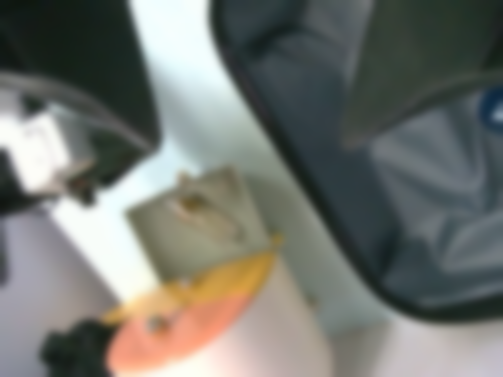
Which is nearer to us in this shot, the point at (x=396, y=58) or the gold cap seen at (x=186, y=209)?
the point at (x=396, y=58)
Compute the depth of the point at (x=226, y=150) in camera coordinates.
around 46.8 cm
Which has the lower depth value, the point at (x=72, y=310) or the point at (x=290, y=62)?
the point at (x=290, y=62)
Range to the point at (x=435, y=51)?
around 7.4 cm
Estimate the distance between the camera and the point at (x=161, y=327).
around 33.1 cm
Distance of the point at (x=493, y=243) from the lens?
around 32.0 cm
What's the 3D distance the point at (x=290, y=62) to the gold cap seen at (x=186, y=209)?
around 26.1 cm
